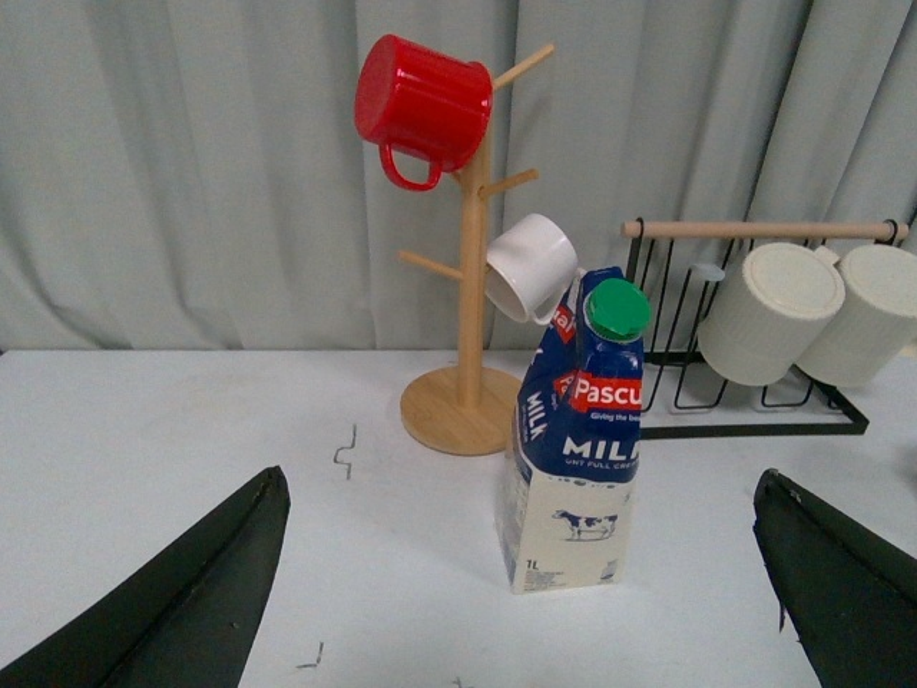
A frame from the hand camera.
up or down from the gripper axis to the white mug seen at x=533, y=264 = down
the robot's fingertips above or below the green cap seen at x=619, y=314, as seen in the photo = below
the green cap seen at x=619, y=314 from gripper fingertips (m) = 0.191
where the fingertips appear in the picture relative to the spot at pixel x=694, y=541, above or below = above
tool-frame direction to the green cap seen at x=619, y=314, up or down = down
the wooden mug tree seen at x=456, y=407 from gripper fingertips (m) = 0.419
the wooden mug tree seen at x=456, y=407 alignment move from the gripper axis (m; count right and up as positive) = [-0.010, -0.234]
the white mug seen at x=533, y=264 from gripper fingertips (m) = 0.371
